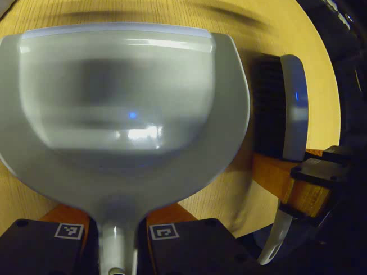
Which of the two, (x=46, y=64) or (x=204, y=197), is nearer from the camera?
(x=46, y=64)

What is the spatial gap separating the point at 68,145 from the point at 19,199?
9.3 centimetres

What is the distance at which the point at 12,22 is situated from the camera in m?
0.081

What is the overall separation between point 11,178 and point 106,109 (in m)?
0.123

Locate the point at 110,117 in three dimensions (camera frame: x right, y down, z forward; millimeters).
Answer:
(-56, -18, 128)

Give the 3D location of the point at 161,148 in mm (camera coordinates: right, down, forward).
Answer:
(-18, 11, 145)

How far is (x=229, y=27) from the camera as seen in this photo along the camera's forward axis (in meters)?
0.169

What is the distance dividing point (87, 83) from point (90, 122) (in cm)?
3.7

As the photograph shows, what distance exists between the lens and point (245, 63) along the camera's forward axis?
0.179m

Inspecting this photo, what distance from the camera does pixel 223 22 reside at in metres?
0.166

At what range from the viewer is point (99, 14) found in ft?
0.387

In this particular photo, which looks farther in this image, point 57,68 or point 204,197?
point 204,197

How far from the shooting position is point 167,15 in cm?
14.2

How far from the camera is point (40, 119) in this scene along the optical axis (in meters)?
0.107

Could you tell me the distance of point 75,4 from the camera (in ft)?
0.348

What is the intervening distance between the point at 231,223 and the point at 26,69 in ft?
0.954
